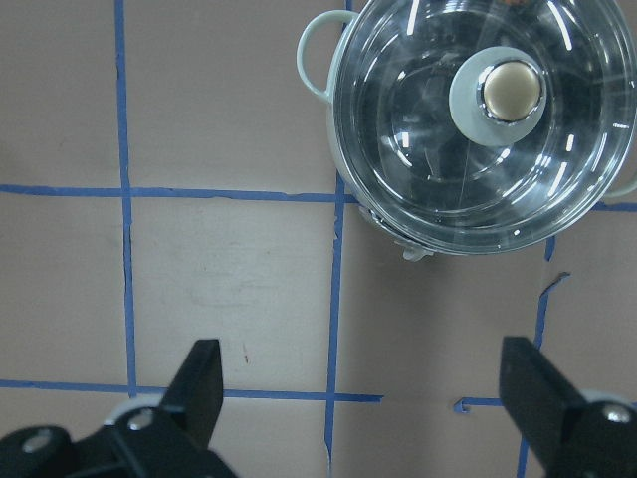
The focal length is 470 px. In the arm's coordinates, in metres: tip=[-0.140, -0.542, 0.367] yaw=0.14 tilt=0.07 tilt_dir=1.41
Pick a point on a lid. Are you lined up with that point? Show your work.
Lid: at (485, 112)
Spot straight below the gripper: (338, 227)
Gap right in the picture ≈ 0.097 m
Gap up in the picture ≈ 0.099 m
Picture right, in the arm's axes = (cos(yaw), sin(yaw)) = (cos(0.14), sin(0.14)) = (0.990, 0.140)
Picture up, in the arm's axes = (-sin(yaw), cos(yaw)) = (-0.140, 0.990)
Move = gap right * picture right + gap up * picture up = 0.097 * (0.990, 0.140) + 0.099 * (-0.140, 0.990) = (0.082, 0.112) m
Goal = tip + move = (-0.140, -0.542) + (0.082, 0.112) = (-0.058, -0.430) m
Distance to move = sqrt(0.082^2 + 0.112^2) = 0.139 m
Lined up (within 0.02 m)? 0.139 >= 0.02, so no
